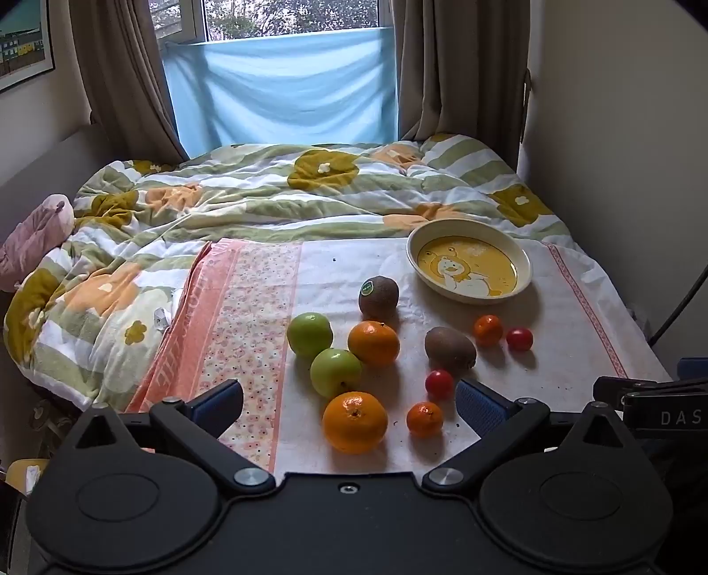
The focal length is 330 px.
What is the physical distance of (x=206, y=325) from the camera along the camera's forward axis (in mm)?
427

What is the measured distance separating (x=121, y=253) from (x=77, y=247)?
0.169 meters

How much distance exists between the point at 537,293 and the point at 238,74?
1597 mm

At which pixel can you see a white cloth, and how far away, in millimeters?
[354, 274], 489 millimeters

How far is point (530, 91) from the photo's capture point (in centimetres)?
109.4

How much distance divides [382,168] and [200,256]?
0.721 meters

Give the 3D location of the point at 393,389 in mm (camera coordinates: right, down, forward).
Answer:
(49, 90, 354)

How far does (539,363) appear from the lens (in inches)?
14.28

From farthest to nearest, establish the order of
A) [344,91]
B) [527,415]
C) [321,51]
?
[344,91], [321,51], [527,415]

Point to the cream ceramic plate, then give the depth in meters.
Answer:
(468, 265), 0.487 meters

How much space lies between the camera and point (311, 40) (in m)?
1.155

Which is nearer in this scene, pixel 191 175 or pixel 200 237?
pixel 200 237

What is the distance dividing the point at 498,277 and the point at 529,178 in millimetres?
1173

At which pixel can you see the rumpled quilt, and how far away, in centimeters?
(265, 194), 104.4 centimeters

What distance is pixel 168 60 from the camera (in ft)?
3.652

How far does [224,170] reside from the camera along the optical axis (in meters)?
1.214

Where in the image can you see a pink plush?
(35,234)

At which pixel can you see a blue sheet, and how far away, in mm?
(283, 92), 1339 mm

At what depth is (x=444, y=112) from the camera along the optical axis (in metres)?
1.146

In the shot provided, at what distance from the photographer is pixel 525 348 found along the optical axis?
1.201 ft

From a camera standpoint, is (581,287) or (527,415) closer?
(527,415)

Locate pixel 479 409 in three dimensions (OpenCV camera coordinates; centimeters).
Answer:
(5.0, 4.0, 11.7)
